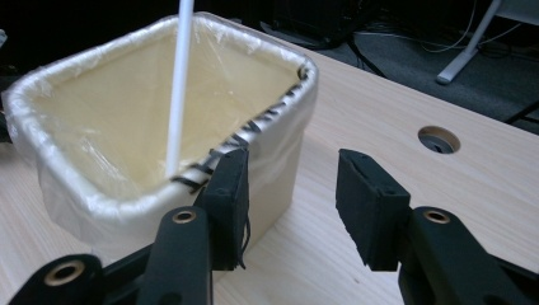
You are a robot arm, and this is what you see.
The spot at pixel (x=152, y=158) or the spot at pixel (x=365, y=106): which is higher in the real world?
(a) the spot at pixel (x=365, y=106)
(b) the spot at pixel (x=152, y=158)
b
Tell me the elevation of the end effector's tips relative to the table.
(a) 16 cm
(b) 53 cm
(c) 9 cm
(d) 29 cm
a
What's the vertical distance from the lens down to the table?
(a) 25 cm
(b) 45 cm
a
